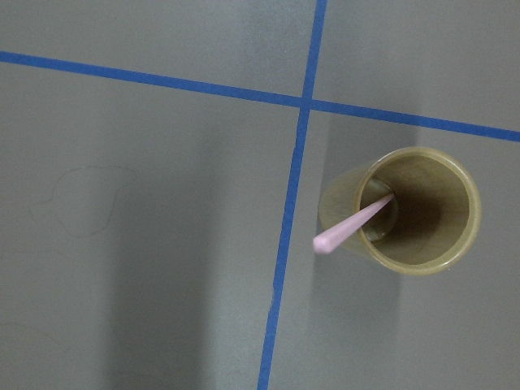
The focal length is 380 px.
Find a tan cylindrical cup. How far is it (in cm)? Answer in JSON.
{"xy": [423, 231], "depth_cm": 29.3}
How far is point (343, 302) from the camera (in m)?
0.36
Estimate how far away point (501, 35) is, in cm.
37.2
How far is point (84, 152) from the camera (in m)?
0.36
